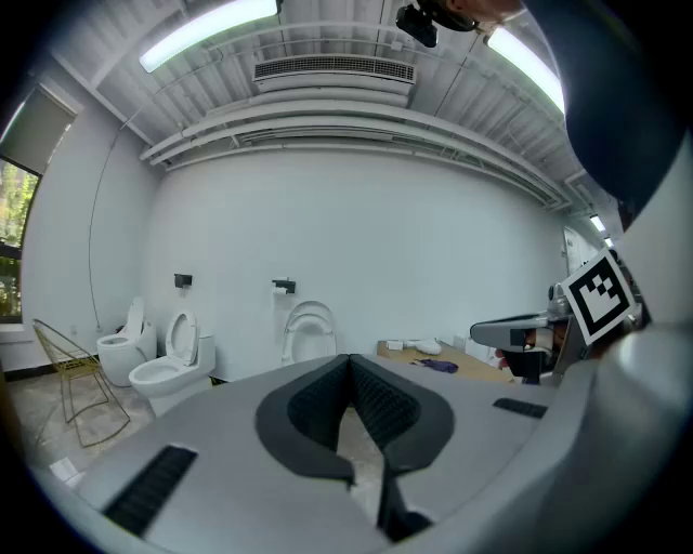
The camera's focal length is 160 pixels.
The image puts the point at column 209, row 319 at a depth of 1.24 m.
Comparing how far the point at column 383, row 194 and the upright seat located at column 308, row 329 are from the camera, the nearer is the upright seat located at column 308, row 329.
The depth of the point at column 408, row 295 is 1.36 m.
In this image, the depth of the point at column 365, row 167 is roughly 1.44 m.
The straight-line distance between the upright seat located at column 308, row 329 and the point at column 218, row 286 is 0.97 m.
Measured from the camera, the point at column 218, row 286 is 1.27 m away.
